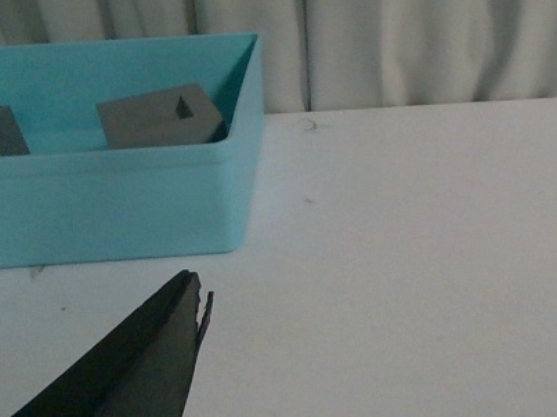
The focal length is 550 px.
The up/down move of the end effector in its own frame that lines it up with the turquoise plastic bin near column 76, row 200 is 6 inches down.
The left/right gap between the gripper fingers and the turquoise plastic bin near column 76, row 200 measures 8 inches left.
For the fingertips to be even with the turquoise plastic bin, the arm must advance 9 inches.
